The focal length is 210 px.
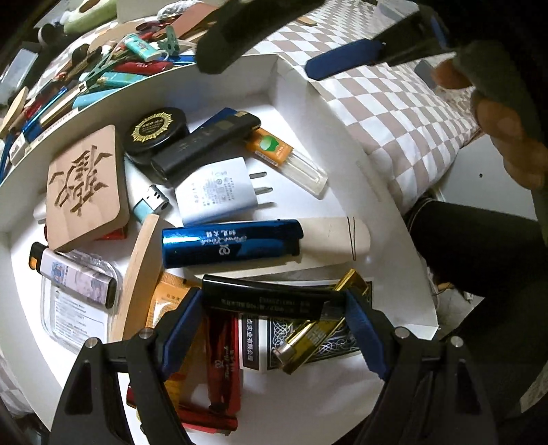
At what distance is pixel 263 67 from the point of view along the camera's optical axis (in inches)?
5.38

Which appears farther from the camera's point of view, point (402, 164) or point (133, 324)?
point (402, 164)

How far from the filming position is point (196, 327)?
95 millimetres

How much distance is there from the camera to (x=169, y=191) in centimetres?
12.6

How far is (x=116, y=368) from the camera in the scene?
0.054 m

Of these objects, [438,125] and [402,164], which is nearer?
[402,164]

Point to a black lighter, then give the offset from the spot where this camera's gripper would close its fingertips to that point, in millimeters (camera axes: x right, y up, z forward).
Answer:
[263,297], offset (-4, 3, -25)

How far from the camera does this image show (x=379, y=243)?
0.150m

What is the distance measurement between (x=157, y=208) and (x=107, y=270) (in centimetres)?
5.2

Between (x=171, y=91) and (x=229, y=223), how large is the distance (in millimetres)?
111

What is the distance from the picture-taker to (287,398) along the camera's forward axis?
12.0cm

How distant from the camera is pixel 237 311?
10.6 cm

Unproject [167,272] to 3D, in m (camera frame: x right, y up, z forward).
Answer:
(-0.065, -0.023, 0.119)

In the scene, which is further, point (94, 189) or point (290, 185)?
point (290, 185)

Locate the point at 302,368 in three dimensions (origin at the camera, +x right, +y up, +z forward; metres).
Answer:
(0.022, -0.096, 0.128)

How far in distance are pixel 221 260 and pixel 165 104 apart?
0.126 metres

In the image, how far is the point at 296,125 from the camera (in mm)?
164

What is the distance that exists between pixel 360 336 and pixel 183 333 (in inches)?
3.16

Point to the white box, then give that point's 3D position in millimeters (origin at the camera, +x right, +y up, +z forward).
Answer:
(376, 178), at (71, 38, 127)
